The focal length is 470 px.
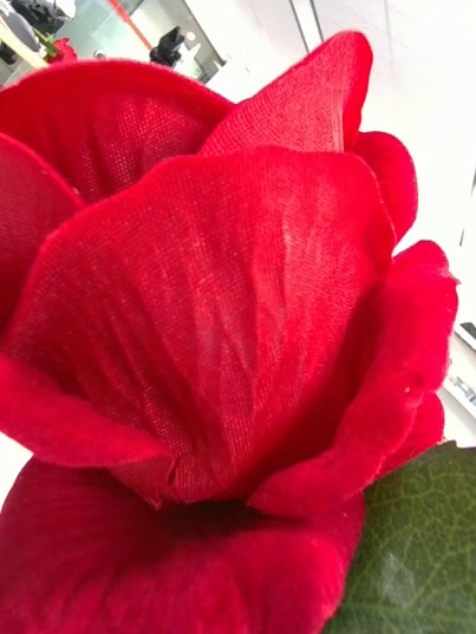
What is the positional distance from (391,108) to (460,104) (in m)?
0.889

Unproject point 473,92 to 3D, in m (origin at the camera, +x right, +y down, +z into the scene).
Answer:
(1.539, -1.473, 2.954)

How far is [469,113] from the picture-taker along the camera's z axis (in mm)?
3150

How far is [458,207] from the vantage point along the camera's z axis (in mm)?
4412

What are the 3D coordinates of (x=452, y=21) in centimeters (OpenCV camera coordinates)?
(125.4, -172.6, 260.9)

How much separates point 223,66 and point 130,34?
4.133 ft

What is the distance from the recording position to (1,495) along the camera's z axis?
0.525 metres

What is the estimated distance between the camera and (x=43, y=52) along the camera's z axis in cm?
106.1

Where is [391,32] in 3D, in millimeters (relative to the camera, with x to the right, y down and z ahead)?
(1071, -1989, 3125)

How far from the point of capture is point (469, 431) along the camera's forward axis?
15.568 ft

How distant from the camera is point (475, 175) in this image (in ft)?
12.187

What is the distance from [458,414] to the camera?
189.70 inches

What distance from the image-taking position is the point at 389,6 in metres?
2.931

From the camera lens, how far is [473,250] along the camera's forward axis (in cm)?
497.1
